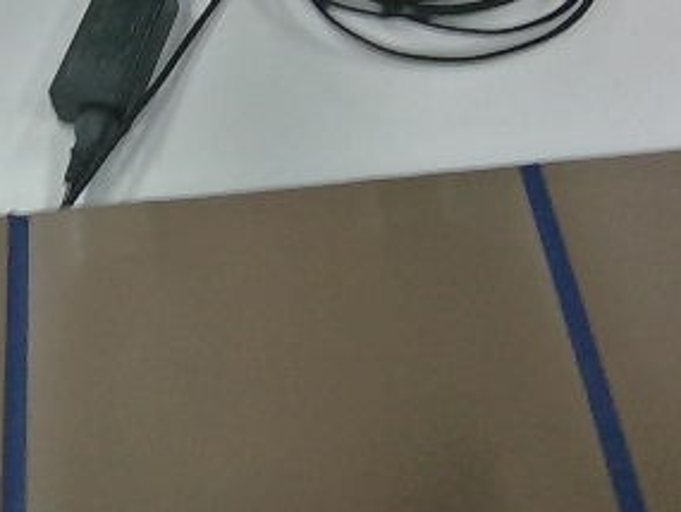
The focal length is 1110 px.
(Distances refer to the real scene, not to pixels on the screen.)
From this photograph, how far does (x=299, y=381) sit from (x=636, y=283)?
0.149 meters

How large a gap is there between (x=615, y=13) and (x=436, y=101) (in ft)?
0.413

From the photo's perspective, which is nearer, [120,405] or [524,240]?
[120,405]

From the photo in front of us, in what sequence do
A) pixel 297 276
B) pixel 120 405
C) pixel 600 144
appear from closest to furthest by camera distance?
pixel 120 405 → pixel 297 276 → pixel 600 144

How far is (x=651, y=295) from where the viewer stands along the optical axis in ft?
1.586

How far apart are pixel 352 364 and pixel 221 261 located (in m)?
0.076

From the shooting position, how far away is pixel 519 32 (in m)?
0.660

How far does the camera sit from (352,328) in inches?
18.76

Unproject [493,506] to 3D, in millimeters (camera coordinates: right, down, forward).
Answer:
(57, 94, 438)

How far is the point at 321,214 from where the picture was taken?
0.506 meters

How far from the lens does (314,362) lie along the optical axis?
469 mm

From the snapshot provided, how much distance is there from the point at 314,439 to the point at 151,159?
0.745 feet

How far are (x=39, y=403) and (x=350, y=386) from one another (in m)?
0.129

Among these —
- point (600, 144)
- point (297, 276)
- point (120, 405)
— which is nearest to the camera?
point (120, 405)

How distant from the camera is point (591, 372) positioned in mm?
465

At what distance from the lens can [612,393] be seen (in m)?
0.461

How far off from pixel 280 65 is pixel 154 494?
0.297 meters

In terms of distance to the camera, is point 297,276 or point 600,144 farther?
point 600,144

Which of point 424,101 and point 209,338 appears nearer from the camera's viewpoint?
point 209,338

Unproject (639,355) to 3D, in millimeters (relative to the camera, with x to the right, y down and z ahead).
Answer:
(120, 40, 469)

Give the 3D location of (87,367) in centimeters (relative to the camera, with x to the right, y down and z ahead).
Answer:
(-10.7, 4.7, 46.7)

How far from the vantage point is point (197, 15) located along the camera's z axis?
2.201 feet

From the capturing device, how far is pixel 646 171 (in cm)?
51.6
